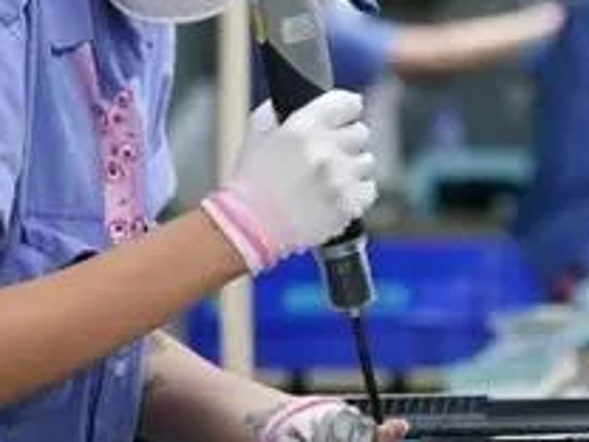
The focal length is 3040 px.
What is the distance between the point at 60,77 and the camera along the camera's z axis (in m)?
2.68

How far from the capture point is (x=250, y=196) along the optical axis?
2485mm

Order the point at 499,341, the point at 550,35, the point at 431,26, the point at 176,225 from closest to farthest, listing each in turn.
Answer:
the point at 176,225
the point at 499,341
the point at 550,35
the point at 431,26

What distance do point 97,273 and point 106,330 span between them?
0.05m

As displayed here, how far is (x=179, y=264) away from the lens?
8.06 ft

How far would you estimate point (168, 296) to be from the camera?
2.45 m

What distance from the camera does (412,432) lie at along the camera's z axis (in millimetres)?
2949

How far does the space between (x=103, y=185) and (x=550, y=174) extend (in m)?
5.06

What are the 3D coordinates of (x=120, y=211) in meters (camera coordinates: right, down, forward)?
(-0.16, -0.01, 2.79)

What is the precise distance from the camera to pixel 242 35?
13.8 feet

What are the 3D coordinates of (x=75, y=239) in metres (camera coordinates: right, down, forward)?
(-0.19, 0.02, 2.70)

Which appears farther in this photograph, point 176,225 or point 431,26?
point 431,26

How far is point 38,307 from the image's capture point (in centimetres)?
244

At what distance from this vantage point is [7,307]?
2.43m

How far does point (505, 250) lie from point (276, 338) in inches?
56.2

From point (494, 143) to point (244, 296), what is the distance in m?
7.52

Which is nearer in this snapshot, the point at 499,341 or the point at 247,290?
the point at 247,290

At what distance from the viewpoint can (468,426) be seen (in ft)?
9.79

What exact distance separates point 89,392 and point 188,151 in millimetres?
4860

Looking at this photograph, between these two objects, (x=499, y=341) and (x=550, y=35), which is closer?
(x=499, y=341)

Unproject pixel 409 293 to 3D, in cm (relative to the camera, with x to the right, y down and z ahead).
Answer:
(29, 18, 771)

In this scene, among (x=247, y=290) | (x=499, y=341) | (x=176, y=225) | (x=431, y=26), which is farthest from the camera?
(x=431, y=26)

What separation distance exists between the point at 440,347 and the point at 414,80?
4.53 metres
